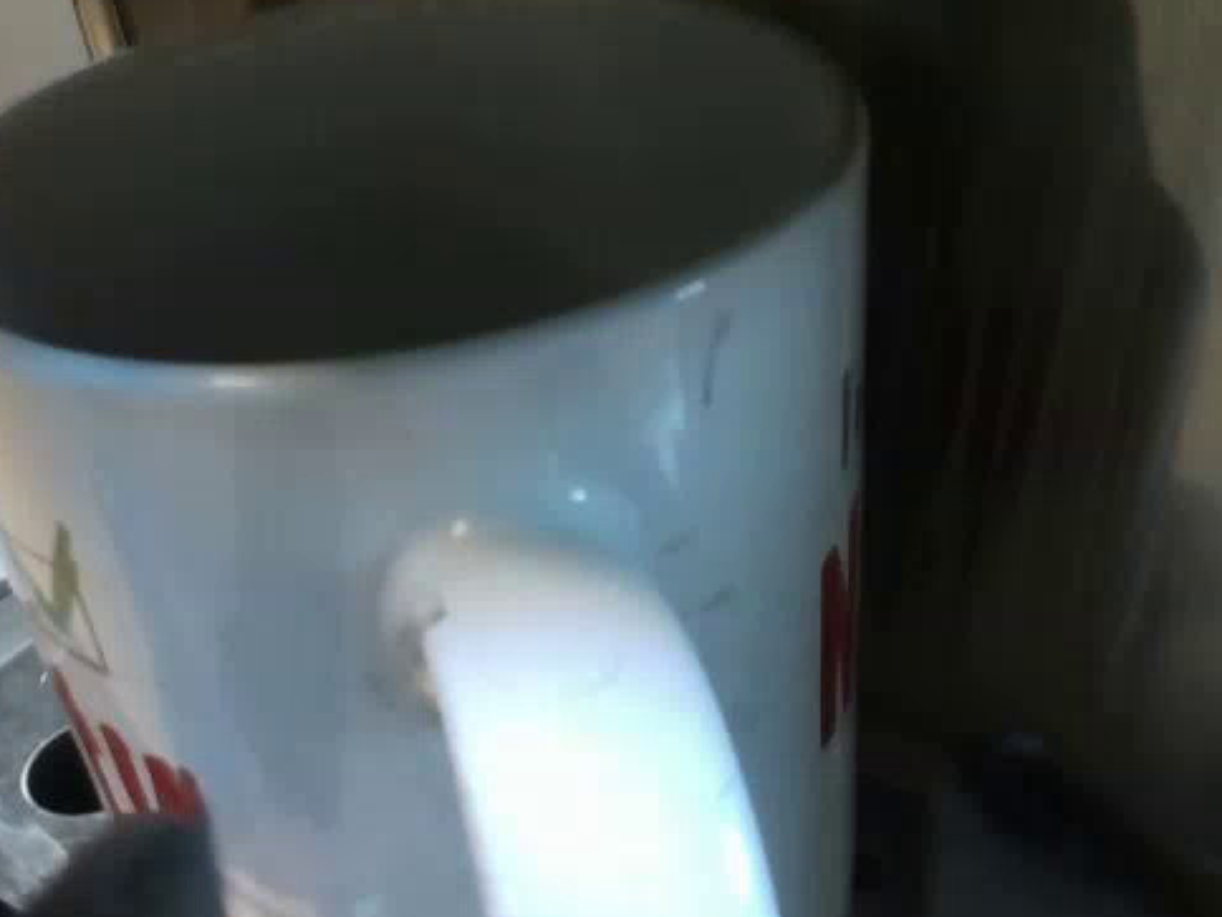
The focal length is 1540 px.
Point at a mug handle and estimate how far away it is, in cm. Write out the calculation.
Pixel: (629, 908)
Opposite edges: (475, 864), (743, 785)
Span in pixels = √((743 - 475)² + (864 - 785)²) = 279 px
Physical span ≈ 1.7 cm
Distance from the camera = focal length · physical span / span in pixels = 1540 · 1.7 / 279 = 9.4 cm
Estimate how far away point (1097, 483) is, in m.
0.155
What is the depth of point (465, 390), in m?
0.101
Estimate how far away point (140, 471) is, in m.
0.106
